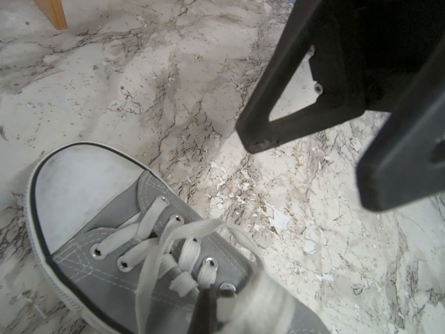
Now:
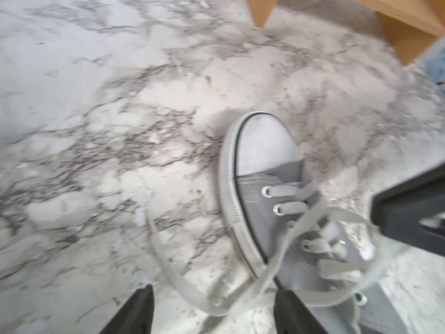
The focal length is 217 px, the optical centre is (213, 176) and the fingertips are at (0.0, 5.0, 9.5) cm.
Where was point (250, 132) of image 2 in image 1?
[45, 187]
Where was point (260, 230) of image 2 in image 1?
[113, 305]
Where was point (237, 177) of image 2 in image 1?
[52, 256]
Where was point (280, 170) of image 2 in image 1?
[107, 213]
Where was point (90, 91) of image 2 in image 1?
out of view
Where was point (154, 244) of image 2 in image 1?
out of view
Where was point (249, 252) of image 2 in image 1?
out of view
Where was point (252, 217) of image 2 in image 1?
[93, 296]
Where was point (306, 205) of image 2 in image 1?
[152, 241]
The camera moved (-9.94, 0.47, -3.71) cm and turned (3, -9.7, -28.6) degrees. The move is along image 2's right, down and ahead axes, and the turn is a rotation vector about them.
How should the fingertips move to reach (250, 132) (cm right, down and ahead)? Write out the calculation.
In image 1: (45, 187)
Lens distortion: small
With the camera's turn undone = (45, 187) rotated by (-3, 9.7, 28.6) degrees = (107, 131)
Disparity in x = 107 − 250 = -143 px
Pixels from centre = 107 − 213 = -106 px
Depth = (focal length × move right − pixels from centre × move ahead) ÷ disparity = (217 × (-9.94) − (-106) × (-3.71)) ÷ (-143) = (-2156.98 − 393.26) ÷ (-143) = -2550.24 ÷ (-143) = 17.8 cm
Right of the camera ≈ 3.0 cm
Down from the camera ≈ -3.4 cm
From the fingertips = (right, down, depth) − fingertips = (3.0, -3.4, 17.8) − (0.0, 5.0, 9.5) = (3.0, -8.4, 8.3) cm
Between the fingers? no
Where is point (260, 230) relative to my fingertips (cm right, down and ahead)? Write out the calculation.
In image 1: (113, 305)
Lens distortion: small
With the camera's turn undone = (113, 305) rotated by (-3, 9.7, 28.6) degrees = (103, 257)
Disparity in x = 103 − 260 = -157 px
Pixels from centre = 103 − 213 = -110 px
Depth = (focal length × move right − pixels from centre × move ahead) ÷ disparity = (217 × (-9.94) − (-110) × (-3.71)) ÷ (-157) = (-2156.98 − 408.1) ÷ (-157) = -2565.08 ÷ (-157) = 16.3 cm
Right of the camera ≈ 3.6 cm
Down from the camera ≈ 3.8 cm
From the fingertips = (right, down, depth) − fingertips = (3.6, 3.8, 16.3) − (0.0, 5.0, 9.5) = (3.6, -1.2, 6.8) cm
Between the fingers? no
